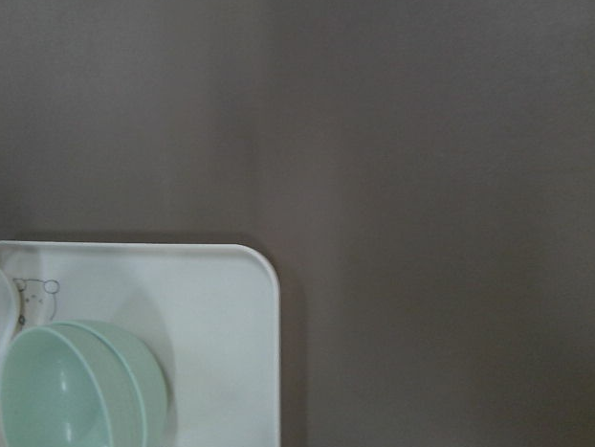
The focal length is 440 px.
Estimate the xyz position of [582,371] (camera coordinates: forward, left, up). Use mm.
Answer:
(252, -163, -85)

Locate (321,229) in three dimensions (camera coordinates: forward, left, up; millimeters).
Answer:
(304, -17, -4)

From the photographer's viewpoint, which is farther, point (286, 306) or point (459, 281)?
point (286, 306)

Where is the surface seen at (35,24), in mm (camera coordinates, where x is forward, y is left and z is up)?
(394, 234, 178)

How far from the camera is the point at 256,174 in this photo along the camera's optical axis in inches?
12.63

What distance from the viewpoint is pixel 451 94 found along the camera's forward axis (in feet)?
0.891

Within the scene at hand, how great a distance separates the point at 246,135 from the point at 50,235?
212mm

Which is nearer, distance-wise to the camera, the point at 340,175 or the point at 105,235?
the point at 340,175

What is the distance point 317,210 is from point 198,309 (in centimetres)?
12.2

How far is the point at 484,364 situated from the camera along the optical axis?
27.0cm

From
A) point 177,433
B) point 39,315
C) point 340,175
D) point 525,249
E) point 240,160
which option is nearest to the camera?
point 525,249

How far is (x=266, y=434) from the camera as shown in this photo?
0.323m

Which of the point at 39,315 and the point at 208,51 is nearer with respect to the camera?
the point at 208,51

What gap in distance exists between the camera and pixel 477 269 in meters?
0.270

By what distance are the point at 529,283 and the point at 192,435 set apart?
0.269 m

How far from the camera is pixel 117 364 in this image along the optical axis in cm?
29.3

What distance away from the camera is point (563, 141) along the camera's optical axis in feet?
0.823

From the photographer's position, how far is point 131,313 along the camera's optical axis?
1.195 feet

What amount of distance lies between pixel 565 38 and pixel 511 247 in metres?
0.122

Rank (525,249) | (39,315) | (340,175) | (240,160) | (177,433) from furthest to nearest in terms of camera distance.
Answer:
(39,315) → (177,433) → (240,160) → (340,175) → (525,249)

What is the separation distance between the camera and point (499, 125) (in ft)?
0.861

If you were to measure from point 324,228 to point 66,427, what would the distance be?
261 millimetres

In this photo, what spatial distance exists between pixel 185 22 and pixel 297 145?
0.442 ft
